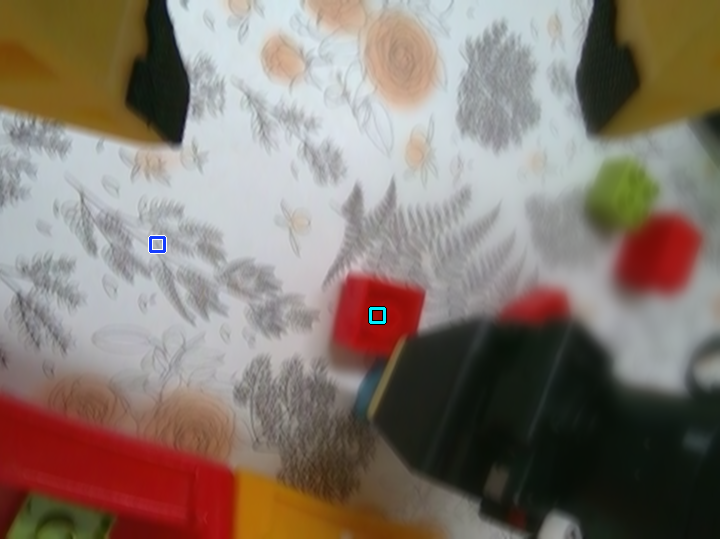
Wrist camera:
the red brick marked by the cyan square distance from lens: 254 millimeters
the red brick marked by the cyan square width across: 36 millimeters
